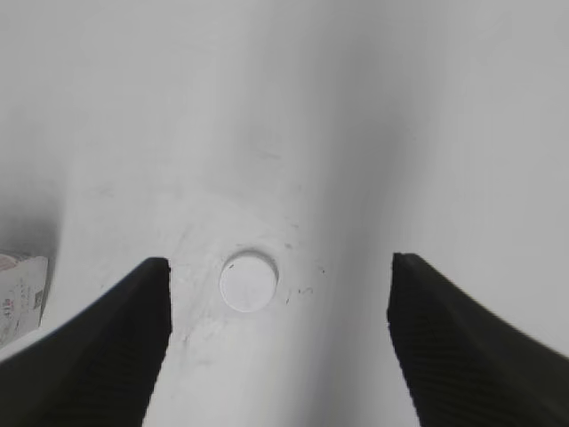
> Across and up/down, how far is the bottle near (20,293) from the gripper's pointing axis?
Move 15.6cm left and 8.9cm down.
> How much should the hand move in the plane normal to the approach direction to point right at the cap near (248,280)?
The gripper should go 2.1cm left and 10.5cm down.
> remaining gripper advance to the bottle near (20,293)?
12.3cm in the pointing direction.
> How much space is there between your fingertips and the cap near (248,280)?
Around 18.6cm to the cap near (248,280).
